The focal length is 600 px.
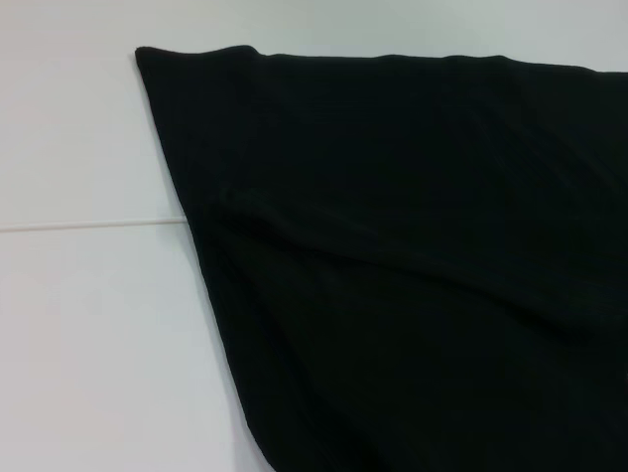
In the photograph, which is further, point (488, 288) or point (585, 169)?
point (585, 169)

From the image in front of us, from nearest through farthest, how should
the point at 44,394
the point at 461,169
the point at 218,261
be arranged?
1. the point at 44,394
2. the point at 218,261
3. the point at 461,169

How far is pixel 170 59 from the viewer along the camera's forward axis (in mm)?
438

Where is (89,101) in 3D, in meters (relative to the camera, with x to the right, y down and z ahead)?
(-0.141, -0.084, 0.382)

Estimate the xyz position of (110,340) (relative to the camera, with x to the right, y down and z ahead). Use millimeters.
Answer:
(-83, 43, 248)

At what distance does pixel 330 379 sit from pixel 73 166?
0.607 ft

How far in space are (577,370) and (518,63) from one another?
0.370 meters

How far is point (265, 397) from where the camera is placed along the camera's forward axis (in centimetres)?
24.0

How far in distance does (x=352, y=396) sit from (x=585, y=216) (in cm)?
23.3

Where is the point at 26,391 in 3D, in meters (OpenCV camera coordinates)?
(-0.106, 0.057, 0.224)

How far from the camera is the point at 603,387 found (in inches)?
11.15

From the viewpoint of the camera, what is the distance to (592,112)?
0.524 m

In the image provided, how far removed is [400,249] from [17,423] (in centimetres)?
19.9

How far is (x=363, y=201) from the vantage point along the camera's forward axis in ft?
1.173

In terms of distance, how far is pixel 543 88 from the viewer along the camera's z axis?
1.779ft

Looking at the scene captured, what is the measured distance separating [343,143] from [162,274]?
171 millimetres

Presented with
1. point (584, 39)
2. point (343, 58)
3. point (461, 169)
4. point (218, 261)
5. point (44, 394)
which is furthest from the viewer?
point (584, 39)

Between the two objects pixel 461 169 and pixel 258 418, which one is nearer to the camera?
pixel 258 418

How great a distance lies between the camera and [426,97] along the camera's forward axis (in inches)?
19.05

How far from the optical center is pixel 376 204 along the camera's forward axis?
35.8cm

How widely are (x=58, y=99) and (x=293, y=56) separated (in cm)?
19.1

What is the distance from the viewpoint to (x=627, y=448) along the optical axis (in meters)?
0.257

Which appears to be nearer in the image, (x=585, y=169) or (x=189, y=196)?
(x=189, y=196)
